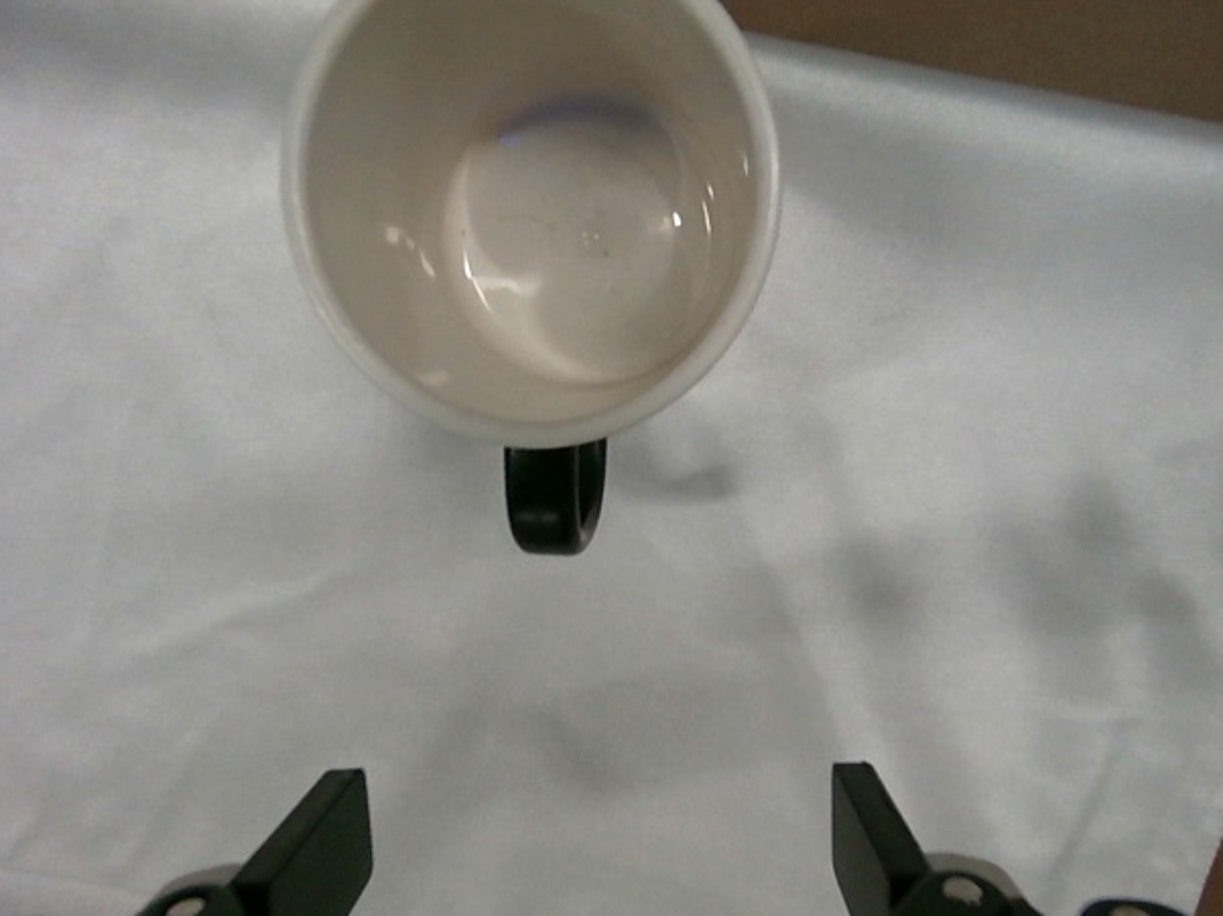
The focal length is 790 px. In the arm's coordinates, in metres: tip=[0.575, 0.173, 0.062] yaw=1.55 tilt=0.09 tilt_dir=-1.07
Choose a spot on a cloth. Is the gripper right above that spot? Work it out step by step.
Cloth: pixel (959, 537)
Where the gripper would land: (640, 630)
Error right in the image ≈ 0.098 m
Error up in the image ≈ 0.031 m
Image right, in the arm's axes = (cos(yaw), sin(yaw)) = (cos(1.55), sin(1.55)) = (0.021, 1.000)
Image up, in the arm's axes = (-sin(yaw), cos(yaw)) = (-1.000, 0.021)
Move = error right × image right + error up × image up = 0.098 × (0.021, 1.000) + 0.031 × (-1.000, 0.021) = (-0.029, 0.099) m
Target = tip + move = (0.575, 0.173) + (-0.029, 0.099) = (0.546, 0.272) m
Distance to move = √((-0.029)² + 0.099²) = 0.103 m
Lined up (within 0.02 m)? 0.103 ≥ 0.02, so no
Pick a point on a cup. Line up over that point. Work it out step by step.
Cup: pixel (612, 275)
Where the gripper would land: (640, 630)
Error right in the image ≈ -0.002 m
Error up in the image ≈ 0.107 m
Image right, in the arm's axes = (cos(yaw), sin(yaw)) = (cos(1.55), sin(1.55)) = (0.021, 1.000)
Image up, in the arm's axes = (-sin(yaw), cos(yaw)) = (-1.000, 0.021)
Move = error right × image right + error up × image up = -0.002 × (0.021, 1.000) + 0.107 × (-1.000, 0.021) = (-0.107, 0.000) m
Target = tip + move = (0.575, 0.173) + (-0.107, 0.000) = (0.468, 0.173) m
Distance to move = √((-0.107)² + 0.000²) = 0.107 m
Lined up already (within 0.02 m)? 0.107 ≥ 0.02, so no
